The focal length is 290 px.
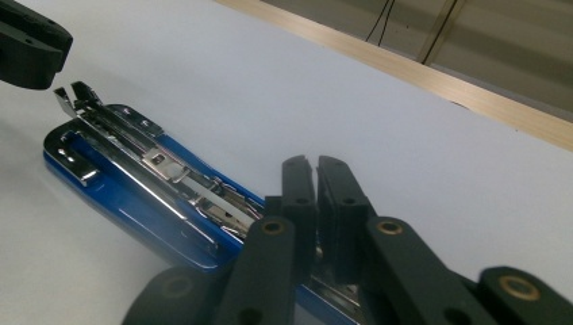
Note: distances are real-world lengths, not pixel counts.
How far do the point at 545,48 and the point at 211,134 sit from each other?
1379 mm

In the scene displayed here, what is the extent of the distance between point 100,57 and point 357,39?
0.993 ft

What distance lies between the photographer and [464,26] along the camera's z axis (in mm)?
1154

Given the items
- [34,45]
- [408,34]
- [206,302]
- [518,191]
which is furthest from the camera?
[408,34]

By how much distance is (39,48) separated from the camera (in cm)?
13.0

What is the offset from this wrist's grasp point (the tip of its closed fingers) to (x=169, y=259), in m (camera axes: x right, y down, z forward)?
(-0.064, 0.040, 0.027)

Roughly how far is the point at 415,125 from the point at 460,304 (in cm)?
22.2

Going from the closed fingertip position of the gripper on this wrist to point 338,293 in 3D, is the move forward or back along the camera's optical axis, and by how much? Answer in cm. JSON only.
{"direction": "back", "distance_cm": 2.3}

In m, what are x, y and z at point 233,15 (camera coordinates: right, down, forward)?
(-0.062, -0.171, 0.343)

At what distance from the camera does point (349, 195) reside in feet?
0.259

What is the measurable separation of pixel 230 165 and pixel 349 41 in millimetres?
283

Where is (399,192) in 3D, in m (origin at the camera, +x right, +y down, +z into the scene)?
(0.074, 0.020, 0.193)

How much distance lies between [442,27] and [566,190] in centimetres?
120.5

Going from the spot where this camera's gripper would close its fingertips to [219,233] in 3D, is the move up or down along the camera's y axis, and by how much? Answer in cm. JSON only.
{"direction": "down", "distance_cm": 2.4}

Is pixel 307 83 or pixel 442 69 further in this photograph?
pixel 442 69

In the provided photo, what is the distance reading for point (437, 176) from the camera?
0.681 ft

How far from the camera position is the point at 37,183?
0.532ft

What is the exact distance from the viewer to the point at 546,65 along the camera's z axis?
1.092 metres

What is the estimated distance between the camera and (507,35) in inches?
43.48

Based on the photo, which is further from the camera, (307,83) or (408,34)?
(408,34)

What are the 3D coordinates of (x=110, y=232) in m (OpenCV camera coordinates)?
(-0.090, 0.036, 0.149)

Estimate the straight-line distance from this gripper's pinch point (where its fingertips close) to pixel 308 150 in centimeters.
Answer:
9.7

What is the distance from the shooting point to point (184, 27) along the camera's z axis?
0.309 metres

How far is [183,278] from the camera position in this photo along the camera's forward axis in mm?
53

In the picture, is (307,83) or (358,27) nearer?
(307,83)

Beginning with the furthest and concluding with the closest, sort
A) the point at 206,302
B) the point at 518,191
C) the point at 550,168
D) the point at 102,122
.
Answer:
the point at 550,168 > the point at 518,191 > the point at 102,122 > the point at 206,302

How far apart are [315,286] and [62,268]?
12.1 cm
